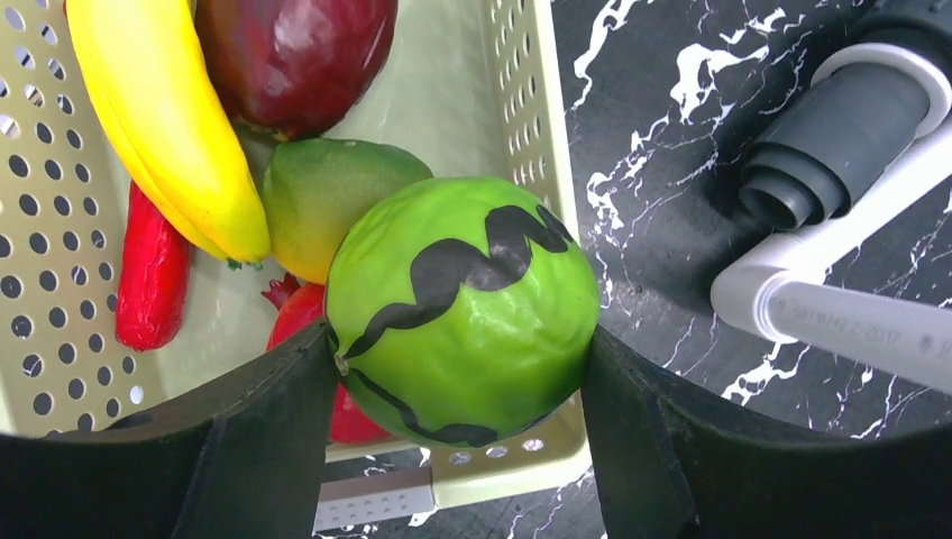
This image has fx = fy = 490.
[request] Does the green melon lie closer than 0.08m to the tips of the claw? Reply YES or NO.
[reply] YES.
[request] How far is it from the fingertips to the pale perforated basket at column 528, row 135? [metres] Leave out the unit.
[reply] 0.09
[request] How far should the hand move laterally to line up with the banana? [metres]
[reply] left 0.10
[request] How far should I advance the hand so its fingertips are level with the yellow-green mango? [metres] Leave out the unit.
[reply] 0.05
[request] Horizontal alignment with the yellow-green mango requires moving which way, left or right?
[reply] left
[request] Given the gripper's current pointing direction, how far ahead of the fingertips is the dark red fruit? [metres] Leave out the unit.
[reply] 0.09
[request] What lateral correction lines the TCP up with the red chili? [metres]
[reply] left 0.14
